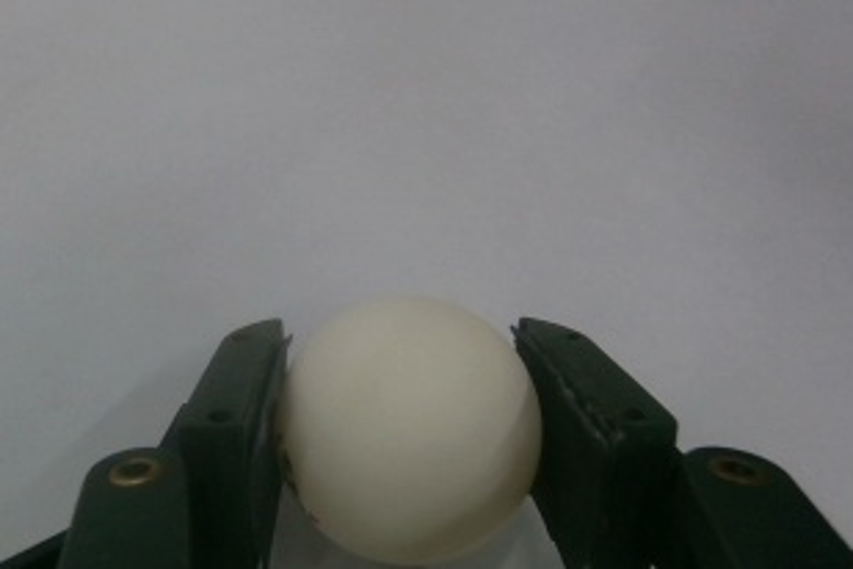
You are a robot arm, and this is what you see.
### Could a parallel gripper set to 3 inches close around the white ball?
Yes

